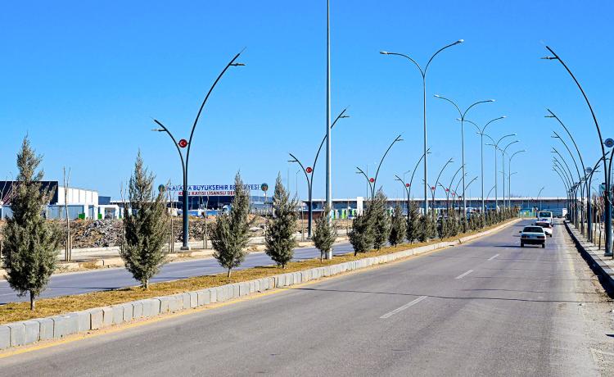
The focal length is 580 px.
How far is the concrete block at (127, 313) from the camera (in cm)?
1042.2
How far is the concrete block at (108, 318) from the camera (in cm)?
993.8
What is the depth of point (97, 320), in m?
9.711
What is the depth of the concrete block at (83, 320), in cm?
945.3
